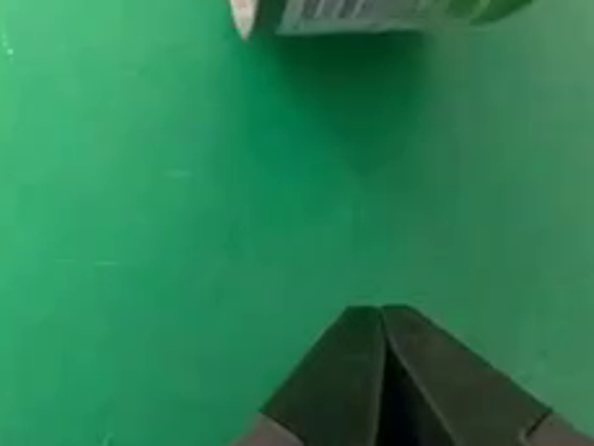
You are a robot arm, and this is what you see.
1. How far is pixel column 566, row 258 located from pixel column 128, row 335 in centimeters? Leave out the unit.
6.0
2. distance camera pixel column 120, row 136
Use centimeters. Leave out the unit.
11.9
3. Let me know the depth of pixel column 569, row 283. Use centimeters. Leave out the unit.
11.5
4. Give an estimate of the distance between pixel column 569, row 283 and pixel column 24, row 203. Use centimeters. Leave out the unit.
7.5
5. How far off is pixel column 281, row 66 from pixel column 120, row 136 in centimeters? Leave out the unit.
2.6
